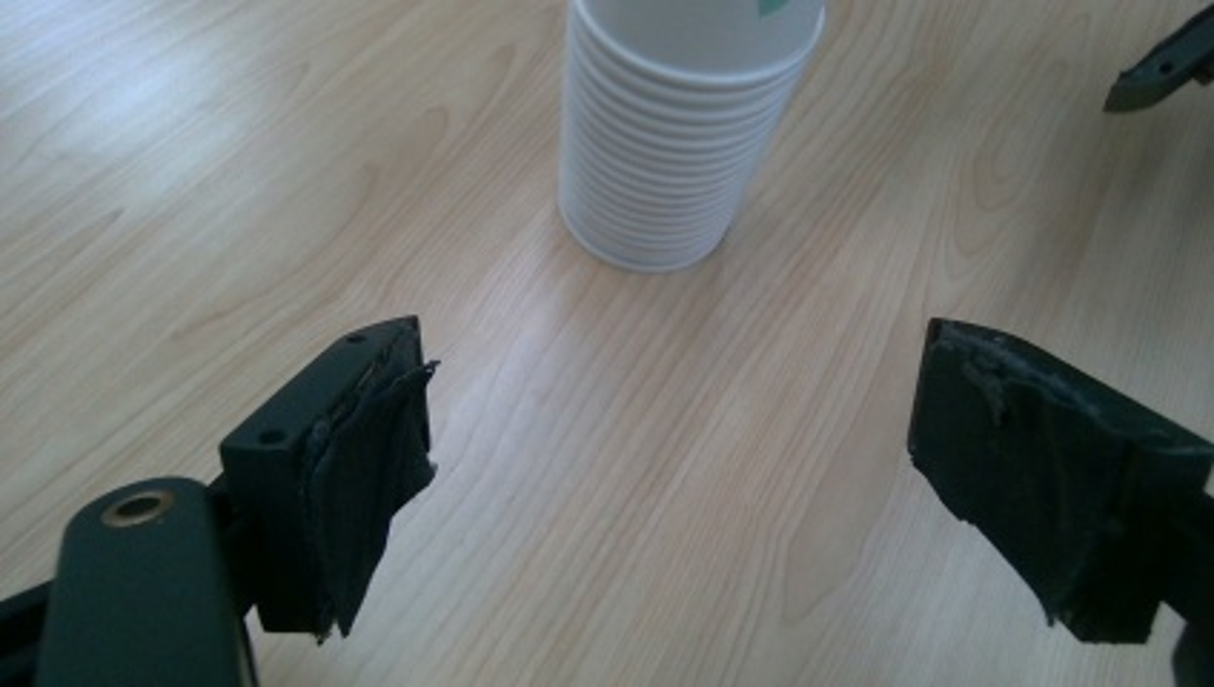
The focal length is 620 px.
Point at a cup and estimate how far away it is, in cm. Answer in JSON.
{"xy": [685, 67], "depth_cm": 16.0}
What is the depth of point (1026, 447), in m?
0.08
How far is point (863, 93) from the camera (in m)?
0.30
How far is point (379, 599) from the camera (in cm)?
18.7
